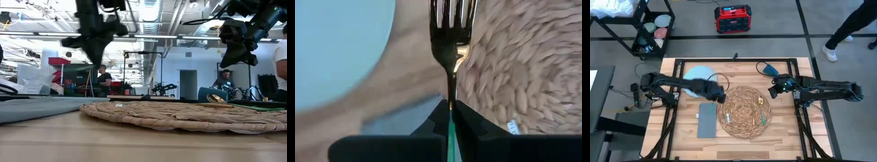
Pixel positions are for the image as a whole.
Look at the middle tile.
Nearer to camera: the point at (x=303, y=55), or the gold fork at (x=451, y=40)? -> Looking at the point at (x=303, y=55) and the gold fork at (x=451, y=40), the camera sits closer to the gold fork at (x=451, y=40).
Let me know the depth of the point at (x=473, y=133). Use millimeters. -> Measured from the camera, the point at (x=473, y=133) is 63 millimeters away.
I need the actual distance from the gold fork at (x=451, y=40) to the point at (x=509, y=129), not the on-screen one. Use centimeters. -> The point at (x=509, y=129) lies at a distance from the gold fork at (x=451, y=40) of about 18.2 centimeters.
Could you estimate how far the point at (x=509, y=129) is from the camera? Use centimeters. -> From the viewpoint of this photo, the point at (x=509, y=129) is 21.2 centimeters away.
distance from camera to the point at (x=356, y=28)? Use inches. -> In this image, the depth of the point at (x=356, y=28) is roughly 6.9 inches.
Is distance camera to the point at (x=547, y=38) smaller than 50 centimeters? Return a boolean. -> True
